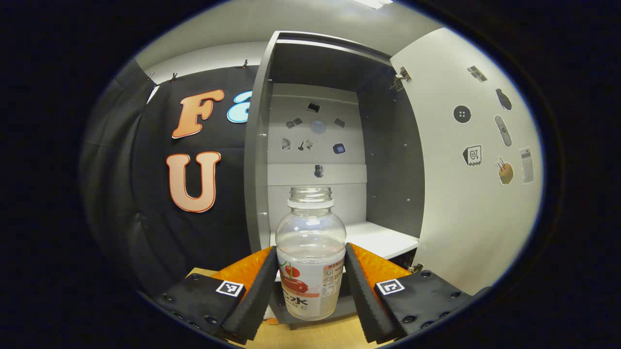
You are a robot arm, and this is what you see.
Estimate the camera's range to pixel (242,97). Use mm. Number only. 680
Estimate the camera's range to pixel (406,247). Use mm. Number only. 256
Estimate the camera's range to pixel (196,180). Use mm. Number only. 571
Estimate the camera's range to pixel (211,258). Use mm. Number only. 558
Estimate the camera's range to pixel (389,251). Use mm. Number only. 258
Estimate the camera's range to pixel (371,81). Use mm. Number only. 452
